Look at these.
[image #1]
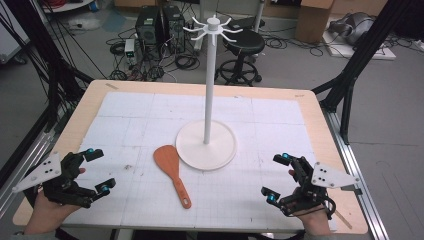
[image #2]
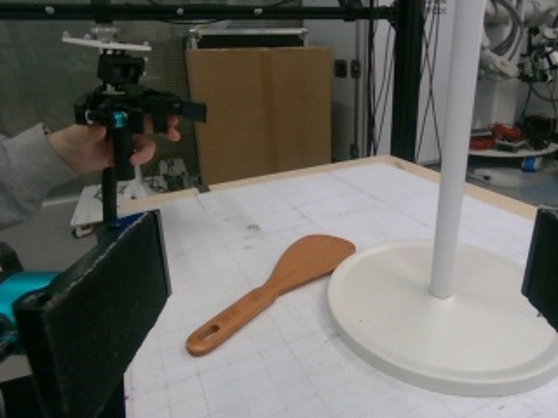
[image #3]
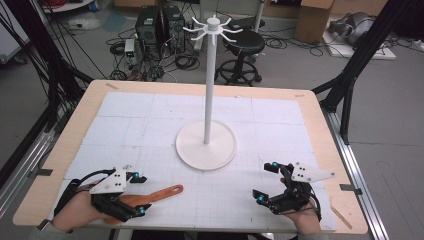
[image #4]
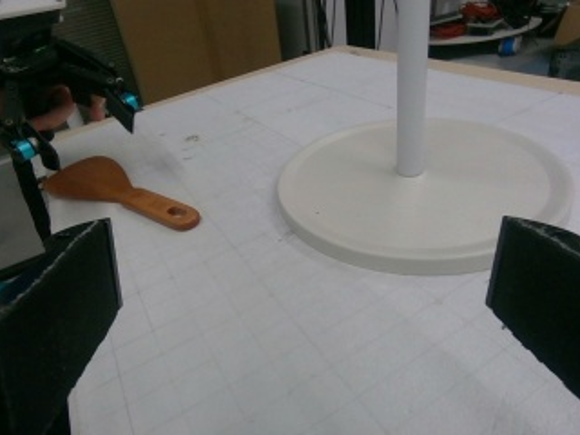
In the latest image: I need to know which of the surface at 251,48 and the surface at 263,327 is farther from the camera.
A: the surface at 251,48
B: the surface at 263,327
A: the surface at 251,48
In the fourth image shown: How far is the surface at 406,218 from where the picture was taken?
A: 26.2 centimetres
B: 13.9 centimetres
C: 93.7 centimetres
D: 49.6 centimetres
A: 26.2 centimetres
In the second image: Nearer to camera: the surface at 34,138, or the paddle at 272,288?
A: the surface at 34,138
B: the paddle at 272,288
B: the paddle at 272,288
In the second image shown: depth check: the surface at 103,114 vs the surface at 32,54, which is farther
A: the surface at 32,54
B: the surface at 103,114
A: the surface at 32,54
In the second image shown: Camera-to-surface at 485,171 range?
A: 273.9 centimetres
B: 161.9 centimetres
A: 273.9 centimetres
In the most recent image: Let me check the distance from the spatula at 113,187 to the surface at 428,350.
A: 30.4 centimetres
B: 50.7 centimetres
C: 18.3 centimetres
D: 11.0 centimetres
A: 30.4 centimetres
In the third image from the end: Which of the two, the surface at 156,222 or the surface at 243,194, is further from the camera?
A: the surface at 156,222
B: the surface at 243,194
B: the surface at 243,194
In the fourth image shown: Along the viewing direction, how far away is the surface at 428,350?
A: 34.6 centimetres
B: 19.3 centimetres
B: 19.3 centimetres
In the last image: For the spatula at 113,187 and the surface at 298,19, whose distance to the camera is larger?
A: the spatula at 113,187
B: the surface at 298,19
B: the surface at 298,19
